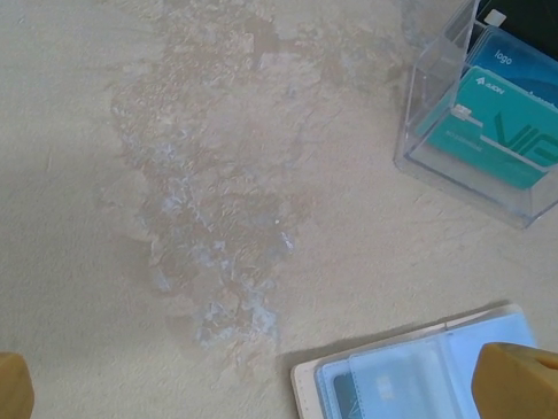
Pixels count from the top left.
gripper pushed 40 cm where it points... still short of the teal credit card?
Options: No | Yes
Answer:
No
left shift needed to align gripper with the teal credit card?
Options: No | Yes
Answer:
No
